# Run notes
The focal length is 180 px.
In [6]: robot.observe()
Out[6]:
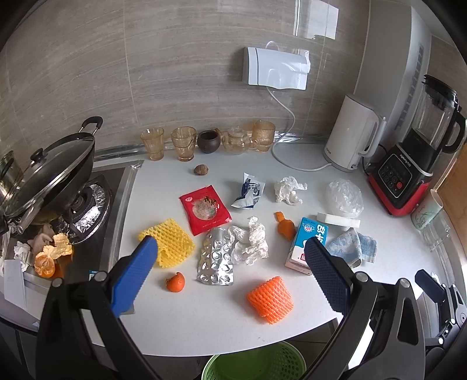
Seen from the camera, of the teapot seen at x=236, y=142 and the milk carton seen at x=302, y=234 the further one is the teapot.
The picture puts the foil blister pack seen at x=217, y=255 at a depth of 32.2 centimeters.
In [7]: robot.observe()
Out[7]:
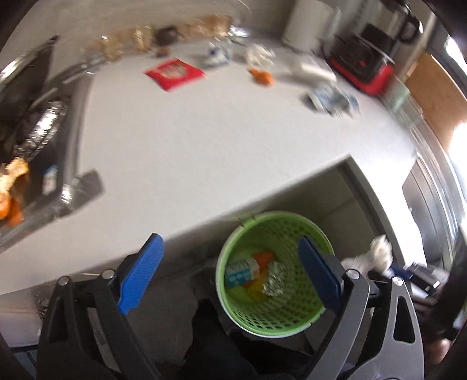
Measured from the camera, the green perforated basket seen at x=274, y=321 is 32.5 centimeters away.
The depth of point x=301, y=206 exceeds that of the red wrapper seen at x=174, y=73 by 16.8 centimeters.
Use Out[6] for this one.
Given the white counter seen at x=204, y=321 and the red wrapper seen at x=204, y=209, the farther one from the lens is the red wrapper.
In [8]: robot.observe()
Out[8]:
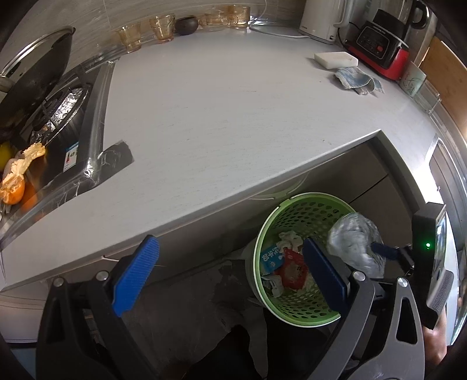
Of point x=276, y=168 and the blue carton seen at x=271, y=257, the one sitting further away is the blue carton seen at x=271, y=257.
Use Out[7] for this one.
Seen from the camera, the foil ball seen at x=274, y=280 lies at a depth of 51.2 centimeters.
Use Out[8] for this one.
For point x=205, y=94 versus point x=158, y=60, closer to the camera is point x=205, y=94.
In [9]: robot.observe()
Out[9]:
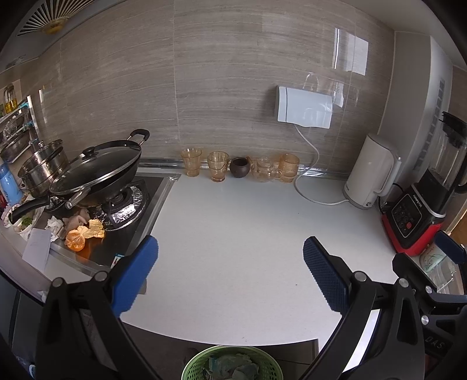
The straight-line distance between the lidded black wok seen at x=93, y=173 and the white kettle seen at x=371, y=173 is 81.8 centimeters.
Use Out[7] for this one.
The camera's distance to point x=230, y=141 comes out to 23.7 centimeters.
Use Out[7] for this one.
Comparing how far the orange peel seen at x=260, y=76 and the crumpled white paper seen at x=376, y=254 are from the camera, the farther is the orange peel.
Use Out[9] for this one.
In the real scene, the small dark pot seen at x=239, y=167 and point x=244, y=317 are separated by 46.3 centimeters, point to point.
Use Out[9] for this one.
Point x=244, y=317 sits 29.7 centimeters from the camera.
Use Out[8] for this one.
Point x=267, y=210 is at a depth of 35.3 centimeters.
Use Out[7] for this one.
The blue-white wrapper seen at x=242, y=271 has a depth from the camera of 50.1 centimeters.
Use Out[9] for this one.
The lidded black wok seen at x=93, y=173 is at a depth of 34.9 centimeters.
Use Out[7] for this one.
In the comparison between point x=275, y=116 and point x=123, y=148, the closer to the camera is point x=123, y=148.
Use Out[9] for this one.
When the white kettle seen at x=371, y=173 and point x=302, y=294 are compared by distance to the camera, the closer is point x=302, y=294.
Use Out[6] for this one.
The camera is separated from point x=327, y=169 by 54.7 centimeters.
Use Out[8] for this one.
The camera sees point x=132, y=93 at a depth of 24.2 centimeters.
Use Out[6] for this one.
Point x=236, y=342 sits 22.4 centimeters from the camera.
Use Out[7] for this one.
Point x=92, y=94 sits 26.7 centimeters from the camera.
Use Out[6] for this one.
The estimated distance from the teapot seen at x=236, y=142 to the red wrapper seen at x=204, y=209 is 24.1 centimeters.
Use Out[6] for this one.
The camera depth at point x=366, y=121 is 40.6 centimeters.
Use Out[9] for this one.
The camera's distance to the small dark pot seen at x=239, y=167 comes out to 61.8 centimeters.
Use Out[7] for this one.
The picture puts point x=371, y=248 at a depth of 15.4 centimeters.
